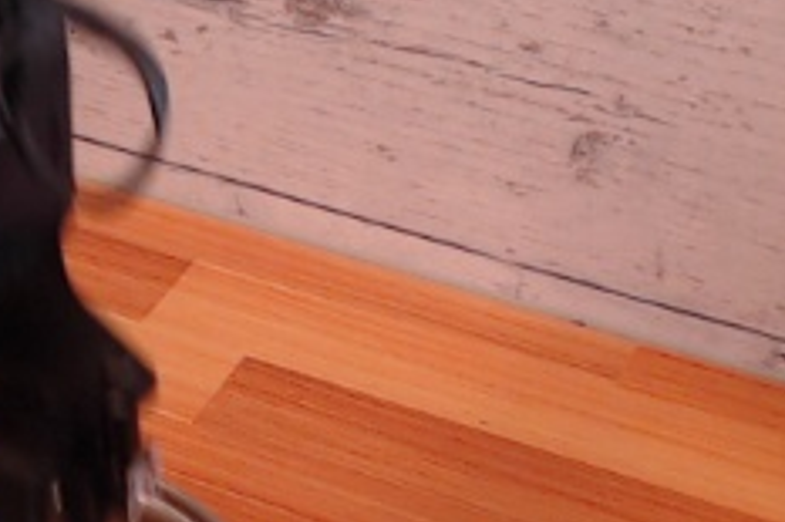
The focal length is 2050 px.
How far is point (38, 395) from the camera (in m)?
0.35
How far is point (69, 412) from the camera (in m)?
0.34
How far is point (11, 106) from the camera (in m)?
0.33
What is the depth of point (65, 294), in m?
0.35
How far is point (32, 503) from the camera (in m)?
0.35
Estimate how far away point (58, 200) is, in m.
0.36
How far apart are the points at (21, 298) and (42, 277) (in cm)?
0.6
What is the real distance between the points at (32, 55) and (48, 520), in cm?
7.7
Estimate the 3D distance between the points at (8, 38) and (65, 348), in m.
0.05
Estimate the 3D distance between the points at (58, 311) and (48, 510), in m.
0.03
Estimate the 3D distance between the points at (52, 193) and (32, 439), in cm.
4.6
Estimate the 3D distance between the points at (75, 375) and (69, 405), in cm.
1.2
